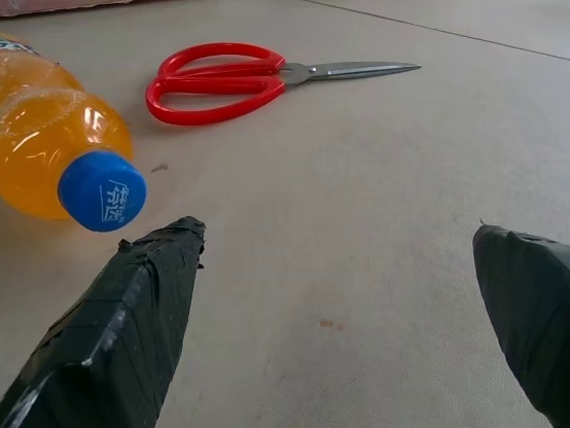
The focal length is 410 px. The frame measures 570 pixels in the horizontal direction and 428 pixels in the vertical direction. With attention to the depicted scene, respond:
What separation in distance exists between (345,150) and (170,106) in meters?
0.116

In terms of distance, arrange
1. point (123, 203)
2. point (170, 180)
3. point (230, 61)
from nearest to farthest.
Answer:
point (123, 203), point (170, 180), point (230, 61)

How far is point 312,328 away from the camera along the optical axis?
0.446ft

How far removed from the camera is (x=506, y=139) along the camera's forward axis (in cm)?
19.5

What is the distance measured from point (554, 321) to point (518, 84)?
0.204m

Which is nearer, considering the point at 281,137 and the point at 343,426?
the point at 343,426

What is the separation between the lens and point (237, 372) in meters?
0.127

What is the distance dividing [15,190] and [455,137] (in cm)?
19.8

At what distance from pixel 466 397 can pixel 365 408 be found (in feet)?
0.095

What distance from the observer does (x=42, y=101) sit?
160mm

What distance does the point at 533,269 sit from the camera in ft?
0.249

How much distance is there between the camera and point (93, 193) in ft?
0.496

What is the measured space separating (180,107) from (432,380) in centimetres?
20.1

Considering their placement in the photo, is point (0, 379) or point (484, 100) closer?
point (0, 379)

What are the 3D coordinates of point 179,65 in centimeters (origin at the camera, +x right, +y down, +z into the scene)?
(-7.3, -10.3, 27.8)

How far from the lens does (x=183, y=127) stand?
23.0cm

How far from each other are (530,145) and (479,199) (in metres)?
0.048

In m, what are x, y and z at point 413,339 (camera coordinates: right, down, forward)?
(0.041, 0.040, 0.129)

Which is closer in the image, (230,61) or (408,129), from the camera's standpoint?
(408,129)

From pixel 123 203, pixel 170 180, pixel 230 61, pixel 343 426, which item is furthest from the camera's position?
pixel 230 61

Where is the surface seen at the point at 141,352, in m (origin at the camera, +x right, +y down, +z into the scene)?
(-0.023, 0.023, 0.067)

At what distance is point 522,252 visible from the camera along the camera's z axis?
8.0cm

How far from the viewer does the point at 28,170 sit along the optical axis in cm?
15.4
